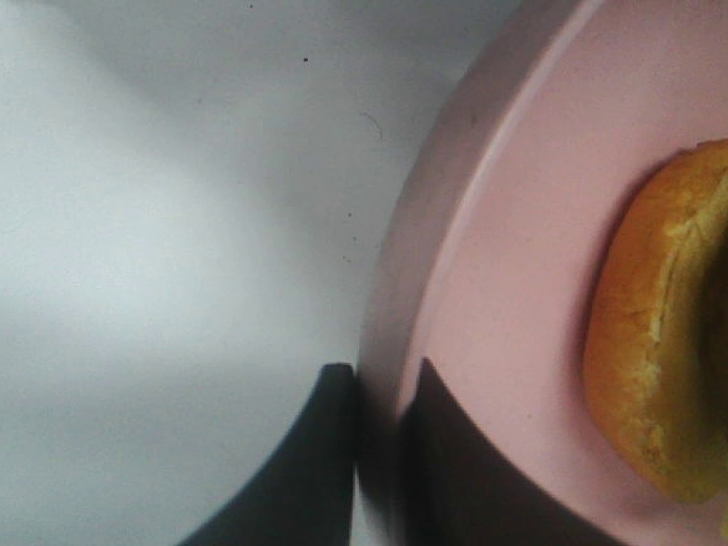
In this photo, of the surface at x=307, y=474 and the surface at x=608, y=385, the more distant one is the surface at x=608, y=385.
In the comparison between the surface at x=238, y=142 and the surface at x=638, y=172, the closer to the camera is the surface at x=638, y=172.
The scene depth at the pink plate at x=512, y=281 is 14.0 cm.
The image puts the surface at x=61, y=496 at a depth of 19.8 cm.
